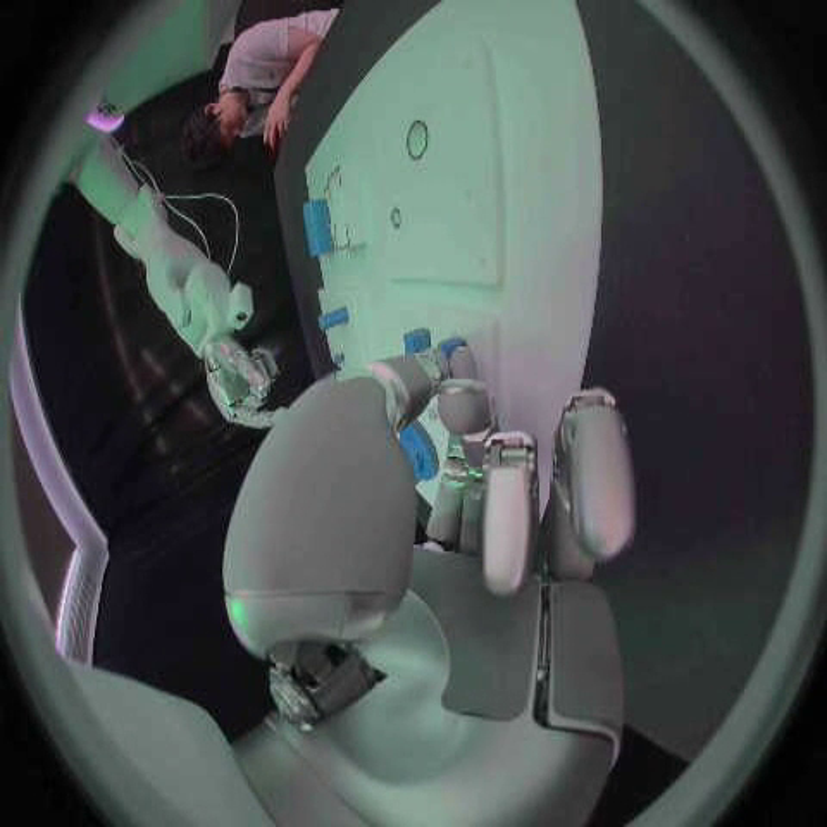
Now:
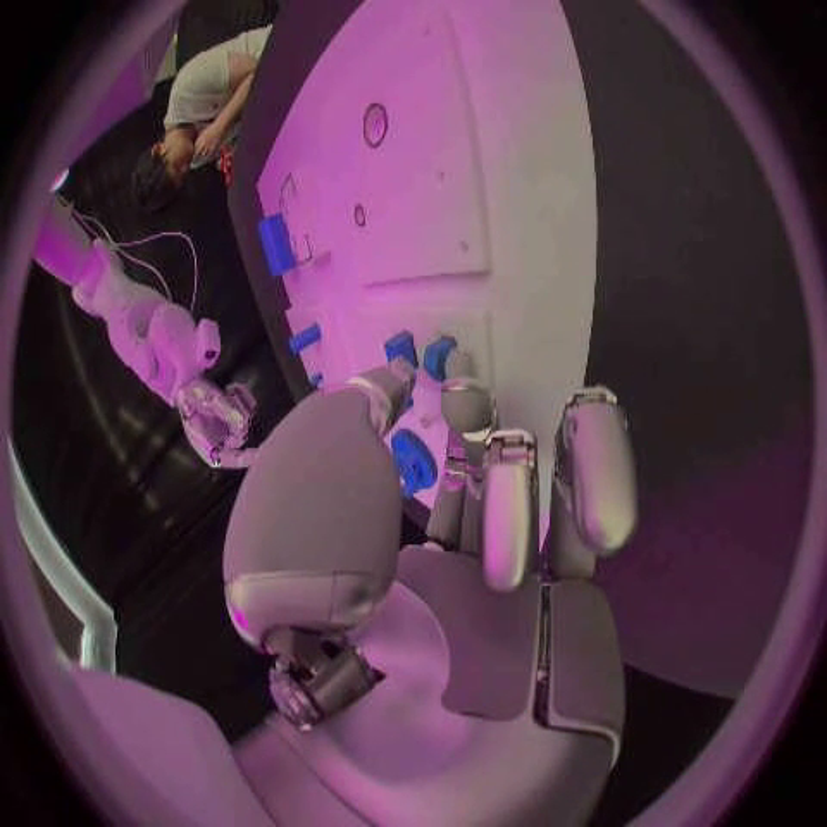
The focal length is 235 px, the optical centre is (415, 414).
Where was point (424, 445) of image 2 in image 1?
[428, 436]
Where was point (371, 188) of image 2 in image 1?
[408, 195]
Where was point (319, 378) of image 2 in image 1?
[341, 358]
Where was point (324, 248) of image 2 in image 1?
[361, 240]
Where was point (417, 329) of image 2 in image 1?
[434, 328]
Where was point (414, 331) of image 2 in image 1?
[431, 329]
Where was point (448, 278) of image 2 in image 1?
[466, 286]
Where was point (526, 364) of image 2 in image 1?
[525, 374]
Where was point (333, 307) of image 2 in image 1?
[363, 295]
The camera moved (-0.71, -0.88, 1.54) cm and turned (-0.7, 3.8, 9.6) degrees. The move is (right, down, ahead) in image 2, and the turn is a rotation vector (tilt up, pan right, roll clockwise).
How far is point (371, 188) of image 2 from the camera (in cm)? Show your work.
Match in image 1: (408, 195)
Lens distortion: too large to triangulate
Estimated depth ≈ 12.0 cm
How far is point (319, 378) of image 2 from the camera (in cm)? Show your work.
Match in image 1: (341, 358)
Lens distortion: too large to triangulate
Estimated depth ≈ 31.1 cm
